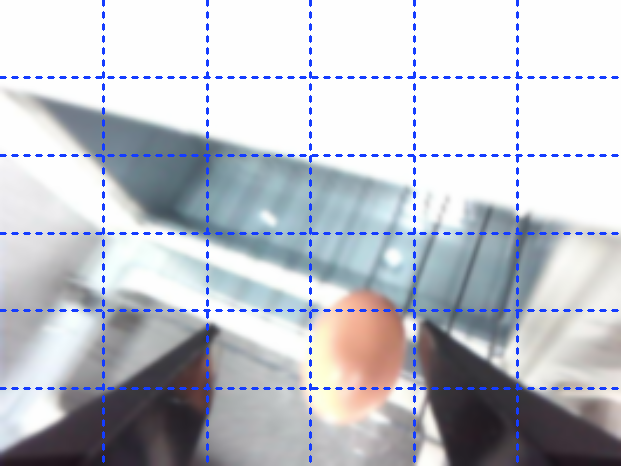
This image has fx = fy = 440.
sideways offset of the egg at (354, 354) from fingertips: 1.5 cm right.
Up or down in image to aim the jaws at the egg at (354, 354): Down.
